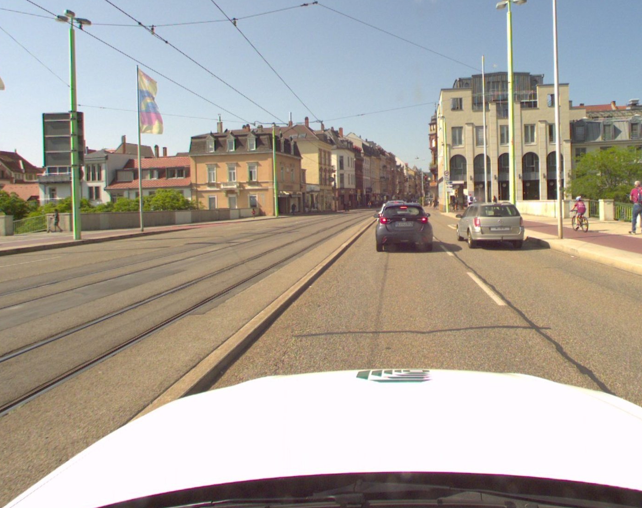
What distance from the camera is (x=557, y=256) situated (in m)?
11.2

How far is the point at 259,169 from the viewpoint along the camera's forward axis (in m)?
57.8

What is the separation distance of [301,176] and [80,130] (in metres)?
45.5

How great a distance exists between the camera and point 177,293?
8.14 meters

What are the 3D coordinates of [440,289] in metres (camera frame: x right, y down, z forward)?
(2.03, 0.59, 7.48)

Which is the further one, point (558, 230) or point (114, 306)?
point (558, 230)

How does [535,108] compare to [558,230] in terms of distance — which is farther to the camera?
[535,108]

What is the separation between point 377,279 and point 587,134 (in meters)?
51.8

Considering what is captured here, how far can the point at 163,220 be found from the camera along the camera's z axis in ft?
127

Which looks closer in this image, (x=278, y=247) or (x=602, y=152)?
(x=278, y=247)

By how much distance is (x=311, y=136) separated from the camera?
7596cm

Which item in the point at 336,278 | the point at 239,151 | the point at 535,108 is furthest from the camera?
the point at 239,151

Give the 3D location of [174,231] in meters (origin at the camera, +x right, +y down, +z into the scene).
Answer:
(-9.46, -1.64, 31.65)

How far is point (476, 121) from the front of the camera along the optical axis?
49.8 m

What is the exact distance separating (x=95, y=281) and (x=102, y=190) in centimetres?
6005

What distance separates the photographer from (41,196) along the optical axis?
6738cm

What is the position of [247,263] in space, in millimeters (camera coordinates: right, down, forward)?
(-1731, 187, 11619)

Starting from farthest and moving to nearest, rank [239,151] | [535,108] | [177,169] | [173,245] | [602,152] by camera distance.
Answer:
1. [177,169]
2. [239,151]
3. [535,108]
4. [602,152]
5. [173,245]

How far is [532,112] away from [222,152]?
127 feet

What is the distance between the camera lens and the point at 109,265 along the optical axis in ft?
40.7

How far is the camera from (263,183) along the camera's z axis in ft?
190

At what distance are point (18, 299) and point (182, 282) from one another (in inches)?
95.4

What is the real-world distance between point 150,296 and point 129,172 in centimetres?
6179
